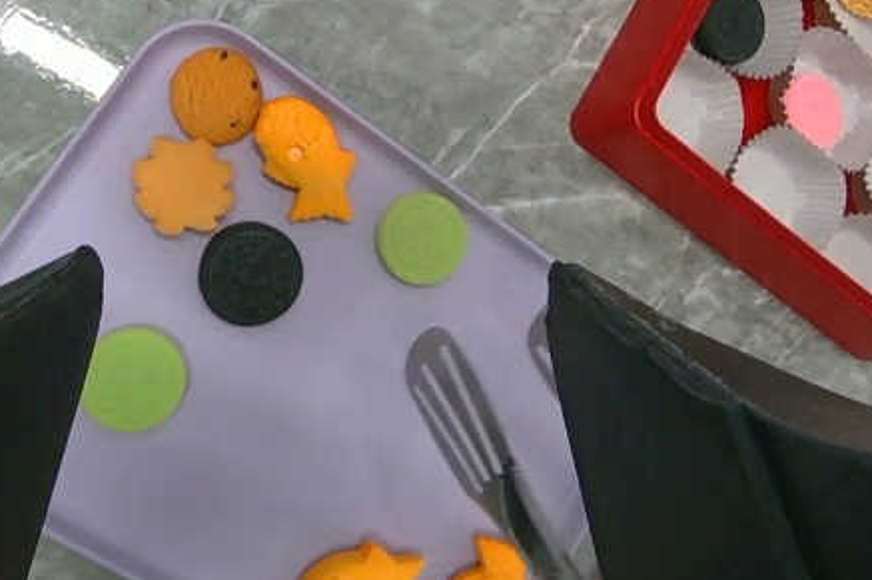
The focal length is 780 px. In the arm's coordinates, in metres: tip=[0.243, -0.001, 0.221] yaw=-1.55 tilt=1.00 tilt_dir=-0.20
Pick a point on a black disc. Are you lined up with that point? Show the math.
Black disc: at (250, 266)
Where the gripper would land if lowered vertically: (192, 258)
Offset right in the picture ≈ 0.024 m
Offset up in the picture ≈ -0.003 m
Picture right, in the arm's axes = (cos(yaw), sin(yaw)) = (cos(-1.55), sin(-1.55)) = (0.021, -1.000)
Picture up, in the arm's axes = (-sin(yaw), cos(yaw)) = (1.000, 0.021)
Move = offset right × picture right + offset up × picture up = 0.024 × (0.021, -1.000) + (-0.003) × (1.000, 0.021) = (-0.002, -0.024) m
Target = tip + move = (0.243, -0.001) + (-0.002, -0.024) = (0.241, -0.025) m
Distance to move = √((-0.002)² + (-0.024)²) = 0.024 m
Lined up (within 0.02 m)? 0.024 ≥ 0.02, so no
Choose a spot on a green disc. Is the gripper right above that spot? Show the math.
Green disc: at (136, 385)
Where the gripper would land if lowered vertically: (192, 258)
Offset right in the picture ≈ -0.023 m
Offset up in the picture ≈ -0.054 m
Picture right, in the arm's axes = (cos(yaw), sin(yaw)) = (cos(-1.55), sin(-1.55)) = (0.021, -1.000)
Picture up, in the arm's axes = (-sin(yaw), cos(yaw)) = (1.000, 0.021)
Move = offset right × picture right + offset up × picture up = -0.023 × (0.021, -1.000) + (-0.054) × (1.000, 0.021) = (-0.054, 0.022) m
Target = tip + move = (0.243, -0.001) + (-0.054, 0.022) = (0.189, 0.021) m
Distance to move = √((-0.054)² + 0.022²) = 0.058 m
Lined up (within 0.02 m)? 0.058 ≥ 0.02, so no
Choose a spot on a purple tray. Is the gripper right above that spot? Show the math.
Purple tray: at (296, 451)
Where the gripper would land if lowered vertically: (192, 258)
Offset right in the picture ≈ 0.049 m
Offset up in the picture ≈ -0.088 m
Picture right, in the arm's axes = (cos(yaw), sin(yaw)) = (cos(-1.55), sin(-1.55)) = (0.021, -1.000)
Picture up, in the arm's axes = (-sin(yaw), cos(yaw)) = (1.000, 0.021)
Move = offset right × picture right + offset up × picture up = 0.049 × (0.021, -1.000) + (-0.088) × (1.000, 0.021) = (-0.087, -0.051) m
Target = tip + move = (0.243, -0.001) + (-0.087, -0.051) = (0.156, -0.052) m
Distance to move = √((-0.087)² + (-0.051)²) = 0.101 m
Lined up (within 0.02 m)? 0.101 ≥ 0.02, so no
